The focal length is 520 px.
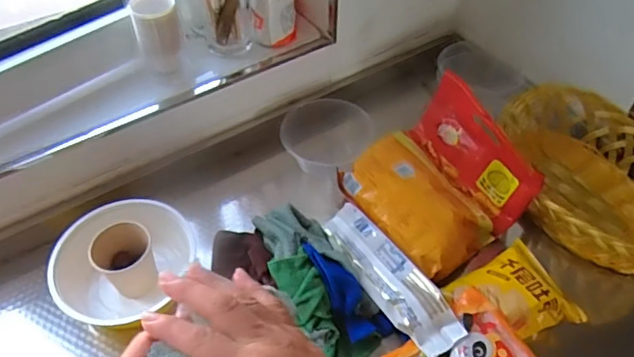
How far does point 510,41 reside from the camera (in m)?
0.852

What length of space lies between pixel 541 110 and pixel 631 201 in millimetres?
191

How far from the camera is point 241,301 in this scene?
0.350 metres

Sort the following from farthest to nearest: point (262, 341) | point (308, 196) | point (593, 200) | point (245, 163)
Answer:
point (308, 196), point (245, 163), point (593, 200), point (262, 341)

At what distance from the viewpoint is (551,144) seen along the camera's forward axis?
82.7 centimetres

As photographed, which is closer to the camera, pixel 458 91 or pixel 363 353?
pixel 363 353

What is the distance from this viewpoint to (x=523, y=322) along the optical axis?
594 mm

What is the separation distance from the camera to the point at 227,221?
1.047 meters

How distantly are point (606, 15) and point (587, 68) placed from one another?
0.087 meters

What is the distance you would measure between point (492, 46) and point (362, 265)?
0.470 m

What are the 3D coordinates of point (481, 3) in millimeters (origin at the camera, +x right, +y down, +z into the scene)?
(272, -289, 861)

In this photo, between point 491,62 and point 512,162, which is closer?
point 512,162

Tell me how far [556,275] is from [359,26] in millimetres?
481

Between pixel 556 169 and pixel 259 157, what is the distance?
0.468m

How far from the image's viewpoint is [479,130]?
71.3 cm

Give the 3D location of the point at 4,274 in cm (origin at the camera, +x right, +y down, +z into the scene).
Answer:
(-43.5, 13.3, 72.5)

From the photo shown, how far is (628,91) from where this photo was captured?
749mm

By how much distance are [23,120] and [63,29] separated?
0.130 metres

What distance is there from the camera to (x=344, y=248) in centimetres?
67.4

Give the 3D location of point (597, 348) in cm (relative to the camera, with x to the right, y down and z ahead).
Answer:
(58.3, 35.3, 108.1)

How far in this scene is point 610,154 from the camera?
80.2 centimetres

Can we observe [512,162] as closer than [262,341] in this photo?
No

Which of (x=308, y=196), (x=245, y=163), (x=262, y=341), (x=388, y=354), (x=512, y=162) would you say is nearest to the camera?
(x=262, y=341)
